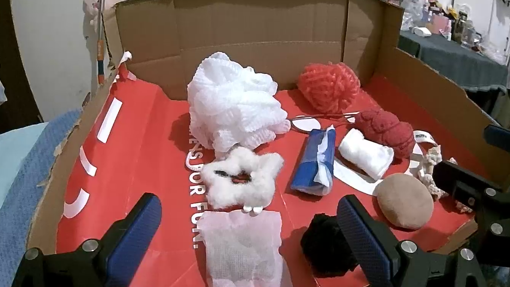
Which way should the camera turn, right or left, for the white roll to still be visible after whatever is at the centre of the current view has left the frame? Right
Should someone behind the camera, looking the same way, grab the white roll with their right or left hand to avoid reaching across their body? Right
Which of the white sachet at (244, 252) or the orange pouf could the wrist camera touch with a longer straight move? The orange pouf
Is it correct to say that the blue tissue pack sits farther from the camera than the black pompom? Yes
